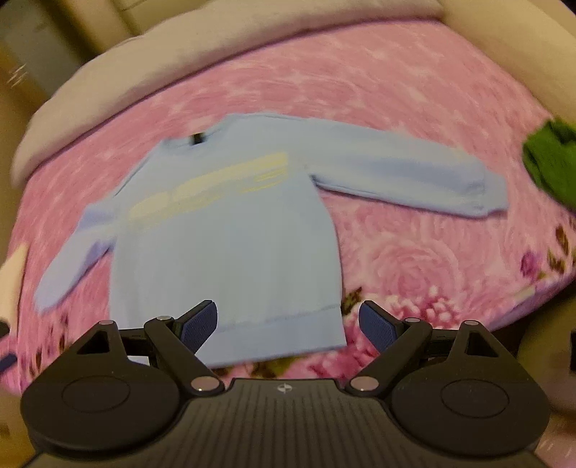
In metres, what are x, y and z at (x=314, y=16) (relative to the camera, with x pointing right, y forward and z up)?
(0.084, 0.629, 0.724)

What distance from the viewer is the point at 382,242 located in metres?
0.396

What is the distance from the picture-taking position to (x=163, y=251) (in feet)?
1.529

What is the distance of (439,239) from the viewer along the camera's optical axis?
375mm

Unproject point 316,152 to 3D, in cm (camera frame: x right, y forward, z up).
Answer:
(5.5, 48.7, 17.3)

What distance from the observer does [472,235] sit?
0.363 meters

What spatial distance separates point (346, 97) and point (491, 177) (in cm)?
35.6

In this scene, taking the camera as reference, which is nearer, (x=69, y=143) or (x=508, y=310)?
(x=508, y=310)

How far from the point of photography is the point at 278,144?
518mm

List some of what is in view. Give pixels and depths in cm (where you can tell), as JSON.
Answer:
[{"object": "bedspread", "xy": [414, 89], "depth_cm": 51.4}, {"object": "green garment", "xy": [554, 162]}]

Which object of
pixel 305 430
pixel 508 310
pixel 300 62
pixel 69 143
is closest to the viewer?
pixel 305 430

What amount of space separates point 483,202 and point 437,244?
4.84 inches

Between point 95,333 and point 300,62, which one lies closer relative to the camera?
point 95,333

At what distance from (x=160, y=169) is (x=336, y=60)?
0.544 metres

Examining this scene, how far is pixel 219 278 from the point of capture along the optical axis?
0.420 m

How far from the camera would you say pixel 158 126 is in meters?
0.643

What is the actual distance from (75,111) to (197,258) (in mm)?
883

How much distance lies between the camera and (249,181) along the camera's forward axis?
0.492 meters
